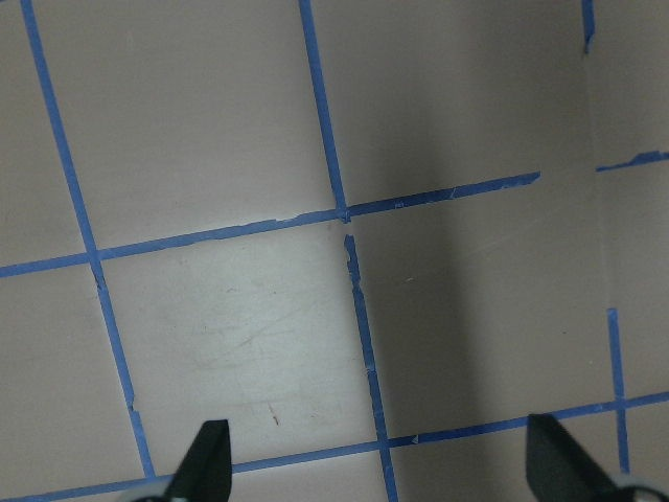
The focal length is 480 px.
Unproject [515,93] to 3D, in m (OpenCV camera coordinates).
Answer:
(0.162, -0.145, 0.440)

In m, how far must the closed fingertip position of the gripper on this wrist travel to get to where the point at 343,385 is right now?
0.332

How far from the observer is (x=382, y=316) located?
1.551 ft

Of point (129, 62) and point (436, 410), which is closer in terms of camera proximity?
point (129, 62)

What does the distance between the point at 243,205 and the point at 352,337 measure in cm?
16.5

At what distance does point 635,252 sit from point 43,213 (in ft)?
1.846

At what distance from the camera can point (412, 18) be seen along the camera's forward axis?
429 mm

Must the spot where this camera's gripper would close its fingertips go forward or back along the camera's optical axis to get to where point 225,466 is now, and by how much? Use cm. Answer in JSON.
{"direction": "back", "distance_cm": 2.1}

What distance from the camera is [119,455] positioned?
49.4 centimetres

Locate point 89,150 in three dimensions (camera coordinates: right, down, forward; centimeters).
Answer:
(-22.8, -9.5, 44.5)

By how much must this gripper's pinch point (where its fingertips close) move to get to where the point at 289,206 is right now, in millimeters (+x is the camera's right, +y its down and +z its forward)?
(-58, -101, 295)

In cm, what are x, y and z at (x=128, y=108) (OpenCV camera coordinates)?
(-19.0, -13.1, 43.9)

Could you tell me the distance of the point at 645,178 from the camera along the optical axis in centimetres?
45.3

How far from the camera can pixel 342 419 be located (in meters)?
0.490

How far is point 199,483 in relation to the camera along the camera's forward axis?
114mm

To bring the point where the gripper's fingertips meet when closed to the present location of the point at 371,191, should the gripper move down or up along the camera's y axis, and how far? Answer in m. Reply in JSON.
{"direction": "up", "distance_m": 0.115}

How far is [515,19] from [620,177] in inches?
6.87

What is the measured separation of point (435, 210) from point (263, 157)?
6.59 inches

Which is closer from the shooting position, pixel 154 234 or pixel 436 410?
pixel 154 234

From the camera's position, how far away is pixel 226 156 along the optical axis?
17.60 inches

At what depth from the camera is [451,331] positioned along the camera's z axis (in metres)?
0.475

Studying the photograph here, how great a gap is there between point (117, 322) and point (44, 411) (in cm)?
12.3

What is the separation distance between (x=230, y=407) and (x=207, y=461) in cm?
38.7

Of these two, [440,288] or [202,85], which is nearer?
[202,85]

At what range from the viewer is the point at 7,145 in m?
0.444
